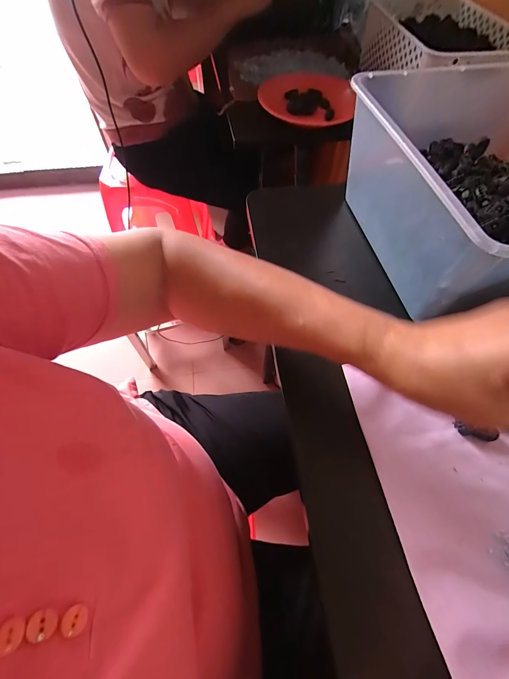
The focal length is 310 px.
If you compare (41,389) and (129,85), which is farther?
(129,85)

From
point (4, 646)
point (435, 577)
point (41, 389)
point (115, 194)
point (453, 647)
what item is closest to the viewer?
point (4, 646)

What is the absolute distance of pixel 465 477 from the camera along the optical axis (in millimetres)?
274

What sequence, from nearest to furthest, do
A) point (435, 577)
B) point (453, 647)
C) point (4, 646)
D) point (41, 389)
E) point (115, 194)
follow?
point (4, 646) → point (41, 389) → point (453, 647) → point (435, 577) → point (115, 194)

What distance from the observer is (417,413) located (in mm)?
300

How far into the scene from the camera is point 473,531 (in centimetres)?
25.4

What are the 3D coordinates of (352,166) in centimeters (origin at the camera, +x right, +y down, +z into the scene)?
(13.6, -24.0, 42.4)

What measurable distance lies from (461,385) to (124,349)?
1054 mm

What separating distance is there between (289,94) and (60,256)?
2.090ft

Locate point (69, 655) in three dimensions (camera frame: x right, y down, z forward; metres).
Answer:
(-0.087, 0.148, 0.143)

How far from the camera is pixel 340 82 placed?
609 mm

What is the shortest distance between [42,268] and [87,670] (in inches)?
8.34

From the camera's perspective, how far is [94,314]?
0.223 m

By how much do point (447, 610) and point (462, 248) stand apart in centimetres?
27.7

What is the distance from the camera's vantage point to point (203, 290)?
0.276 meters

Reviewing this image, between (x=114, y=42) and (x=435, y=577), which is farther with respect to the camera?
(x=114, y=42)

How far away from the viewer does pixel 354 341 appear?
21.6cm

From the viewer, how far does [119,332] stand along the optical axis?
11.61 inches

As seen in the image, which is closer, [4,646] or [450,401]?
[4,646]

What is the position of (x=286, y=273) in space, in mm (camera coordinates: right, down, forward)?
(28, -56, 262)

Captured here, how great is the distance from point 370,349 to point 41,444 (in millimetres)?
210

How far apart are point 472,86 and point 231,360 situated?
3.043 feet

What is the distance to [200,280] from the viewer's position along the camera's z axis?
0.270 m
